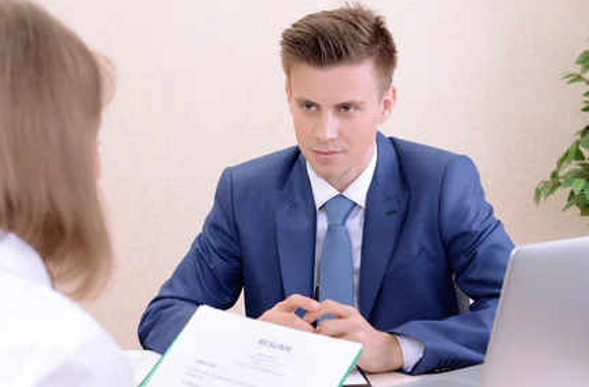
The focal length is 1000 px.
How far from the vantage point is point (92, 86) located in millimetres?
1023

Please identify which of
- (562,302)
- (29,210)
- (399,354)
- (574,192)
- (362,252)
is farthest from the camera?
(574,192)

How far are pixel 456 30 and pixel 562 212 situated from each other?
0.73m

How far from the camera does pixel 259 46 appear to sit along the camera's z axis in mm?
3417

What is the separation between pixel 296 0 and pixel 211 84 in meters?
0.41

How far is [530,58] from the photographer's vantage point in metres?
3.44

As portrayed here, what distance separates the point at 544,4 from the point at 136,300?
1741 mm

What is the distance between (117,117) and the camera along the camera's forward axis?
345 centimetres

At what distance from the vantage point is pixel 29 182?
0.96 metres

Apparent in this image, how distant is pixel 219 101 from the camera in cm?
344

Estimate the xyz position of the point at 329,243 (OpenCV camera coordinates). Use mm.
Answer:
(74, 105, 2118)

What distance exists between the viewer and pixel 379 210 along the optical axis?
217 cm

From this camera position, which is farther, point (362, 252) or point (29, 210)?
point (362, 252)

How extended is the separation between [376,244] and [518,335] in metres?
0.78

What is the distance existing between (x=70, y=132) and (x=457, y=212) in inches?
51.3

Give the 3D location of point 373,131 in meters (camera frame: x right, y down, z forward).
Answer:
(0.18, -0.14, 2.24)

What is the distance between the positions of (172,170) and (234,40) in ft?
1.62

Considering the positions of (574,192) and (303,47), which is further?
(574,192)

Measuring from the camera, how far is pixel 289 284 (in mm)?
2140

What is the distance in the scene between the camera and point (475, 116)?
346cm

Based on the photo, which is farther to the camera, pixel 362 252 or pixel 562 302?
pixel 362 252

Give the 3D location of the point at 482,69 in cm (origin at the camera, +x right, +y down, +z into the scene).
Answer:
(64, -42, 344)

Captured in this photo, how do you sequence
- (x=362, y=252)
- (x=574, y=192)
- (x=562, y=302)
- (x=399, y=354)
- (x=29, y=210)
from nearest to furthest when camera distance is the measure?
(x=29, y=210)
(x=562, y=302)
(x=399, y=354)
(x=362, y=252)
(x=574, y=192)
